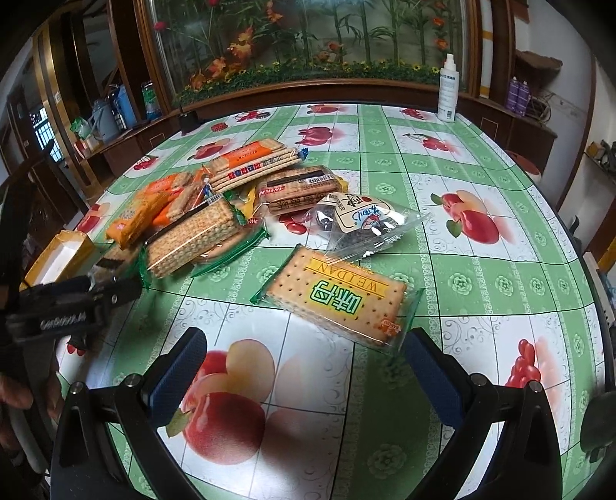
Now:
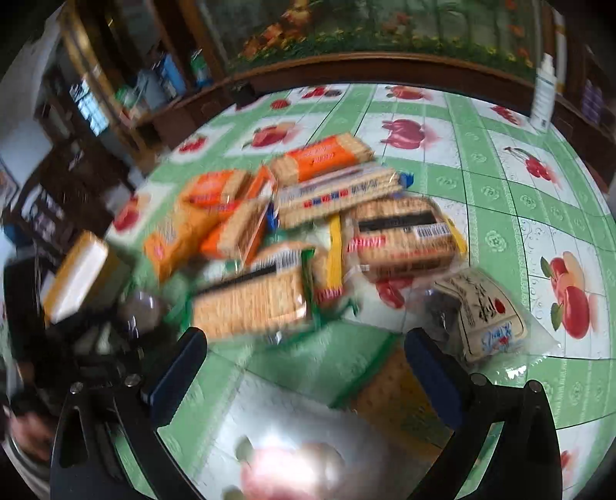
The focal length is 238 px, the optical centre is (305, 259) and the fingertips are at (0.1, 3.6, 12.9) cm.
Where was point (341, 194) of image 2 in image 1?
[255, 167]
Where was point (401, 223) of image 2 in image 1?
[297, 179]
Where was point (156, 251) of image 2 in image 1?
[118, 227]
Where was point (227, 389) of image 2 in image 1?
[171, 313]
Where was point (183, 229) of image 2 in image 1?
[140, 206]
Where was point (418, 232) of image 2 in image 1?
[309, 180]
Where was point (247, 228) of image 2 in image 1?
[189, 200]
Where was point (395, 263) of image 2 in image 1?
[290, 197]
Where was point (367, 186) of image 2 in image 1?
[274, 161]
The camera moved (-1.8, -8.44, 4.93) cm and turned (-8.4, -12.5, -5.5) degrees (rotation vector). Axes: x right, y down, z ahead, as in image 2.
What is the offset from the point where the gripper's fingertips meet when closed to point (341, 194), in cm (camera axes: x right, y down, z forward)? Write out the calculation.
Match in image 1: (255, 167)
Lens distortion: too large to triangulate
Estimated depth ~ 17.5 cm
Right of the camera ~ 2.8 cm
Down from the camera ~ -5.0 cm
Offset = (right, down, depth) - fingertips = (2.8, -5.0, 17.5) - (0.1, 3.6, 12.9) = (2.7, -8.6, 4.6) cm
Between the fingers? no
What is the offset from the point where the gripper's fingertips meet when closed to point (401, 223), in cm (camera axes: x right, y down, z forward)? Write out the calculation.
Match in image 1: (297, 179)
Lens distortion: small
Corrected for the turn = (297, 179) rotated by (8.4, 12.5, 5.5) degrees = (361, 138)
Shift in y = 138 - 223 = -85 px
Pixels from centre = 138 - 259 = -121 px
Depth = (focal length * move down - pixels from centre * move ahead) / shift = (238 * (-8.44) - (-121) * 4.93) / (-85) = (-2008.72 - (-596.53)) / (-85) = -1412.19 / (-85) = 16.6 cm
Right of the camera ~ 7.2 cm
Down from the camera ~ -2.7 cm
Offset = (right, down, depth) - fingertips = (7.2, -2.7, 16.6) - (0.1, 3.6, 12.9) = (7.1, -6.3, 3.7) cm
Between the fingers? no
